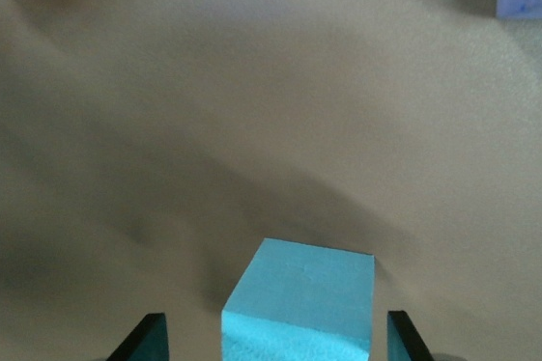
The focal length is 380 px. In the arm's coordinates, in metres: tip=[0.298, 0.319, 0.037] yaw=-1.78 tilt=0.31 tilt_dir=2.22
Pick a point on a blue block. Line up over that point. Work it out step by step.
Blue block: pixel (300, 324)
Spot straight below the gripper: (278, 317)
Error right in the image ~ 0.014 m
Error up in the image ~ 0.014 m
Image right, in the arm's axes = (cos(yaw), sin(yaw)) = (cos(-1.78), sin(-1.78)) = (-0.208, -0.978)
Image up, in the arm's axes = (-sin(yaw), cos(yaw)) = (0.978, -0.208)
Move = error right * image right + error up * image up = 0.014 * (-0.208, -0.978) + 0.014 * (0.978, -0.208) = (0.011, -0.017) m
New position = tip + move = (0.298, 0.319) + (0.011, -0.017) = (0.309, 0.302) m
Distance to move = sqrt(0.011**2 + (-0.017)**2) = 0.02025 m
Already lined up (within 0.02 m)? 0.02025 >= 0.02, so no
